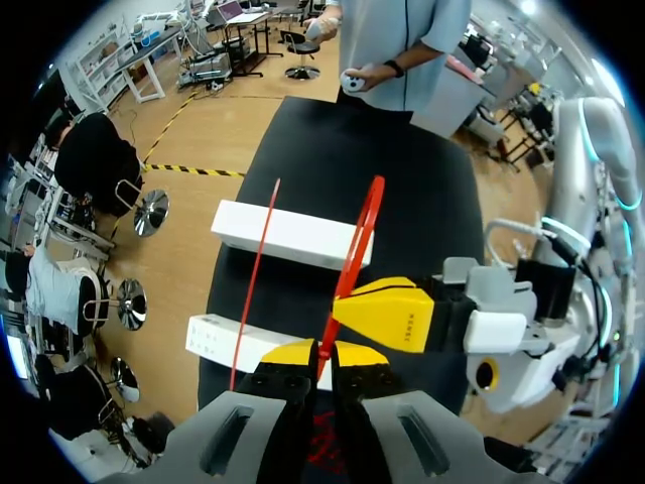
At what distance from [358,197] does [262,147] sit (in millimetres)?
288

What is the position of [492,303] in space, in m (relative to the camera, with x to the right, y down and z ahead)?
(0.075, 0.024, 0.073)

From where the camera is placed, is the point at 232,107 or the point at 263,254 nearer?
the point at 263,254

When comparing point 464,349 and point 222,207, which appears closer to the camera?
point 464,349

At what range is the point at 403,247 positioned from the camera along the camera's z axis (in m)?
0.482

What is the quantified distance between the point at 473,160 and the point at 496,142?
21.45 inches

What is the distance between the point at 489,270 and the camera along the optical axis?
84mm

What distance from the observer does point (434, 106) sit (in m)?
1.245

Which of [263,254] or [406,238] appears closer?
[263,254]

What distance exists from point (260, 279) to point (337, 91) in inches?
80.21

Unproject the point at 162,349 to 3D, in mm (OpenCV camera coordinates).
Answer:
(-1080, 658, 977)

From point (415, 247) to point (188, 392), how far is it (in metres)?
1.511

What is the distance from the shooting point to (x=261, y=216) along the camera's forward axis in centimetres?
34.7

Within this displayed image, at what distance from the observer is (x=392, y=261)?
0.470 metres

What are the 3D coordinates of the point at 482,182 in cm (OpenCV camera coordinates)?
(149.7, -64.9, 159.1)

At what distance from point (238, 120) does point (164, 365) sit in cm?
195.2

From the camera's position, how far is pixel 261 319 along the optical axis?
40.7 cm

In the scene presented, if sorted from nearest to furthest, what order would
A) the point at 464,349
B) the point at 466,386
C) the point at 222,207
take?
the point at 464,349 < the point at 222,207 < the point at 466,386

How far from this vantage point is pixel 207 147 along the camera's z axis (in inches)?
53.52

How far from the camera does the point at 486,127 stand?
4.867 ft

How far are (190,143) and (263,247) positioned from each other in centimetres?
166.7

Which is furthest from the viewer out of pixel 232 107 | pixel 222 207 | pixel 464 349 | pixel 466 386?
pixel 232 107

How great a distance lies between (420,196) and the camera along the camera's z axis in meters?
0.526
